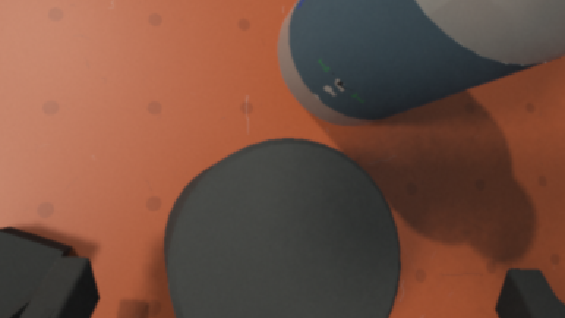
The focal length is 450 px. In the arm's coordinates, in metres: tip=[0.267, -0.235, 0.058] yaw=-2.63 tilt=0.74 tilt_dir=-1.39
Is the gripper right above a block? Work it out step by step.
Block: at (5, 276)
Where the gripper would land if lowered vertically: (254, 257)
Offset right in the picture ≈ -0.067 m
Offset up in the picture ≈ -0.001 m
Picture right, in the arm's axes = (cos(yaw), sin(yaw)) = (cos(-2.63), sin(-2.63)) = (-0.872, -0.490)
Picture up, in the arm's axes = (-sin(yaw), cos(yaw)) = (0.490, -0.872)
Move = offset right * picture right + offset up * picture up = -0.067 * (-0.872, -0.490) + (-0.001) * (0.490, -0.872) = (0.058, 0.034) m
Goal = tip + move = (0.267, -0.235) + (0.058, 0.034) = (0.325, -0.201) m
Length of the move = sqrt(0.058^2 + 0.034^2) = 0.067 m
Lined up (within 0.02 m)? 0.067 >= 0.02, so no
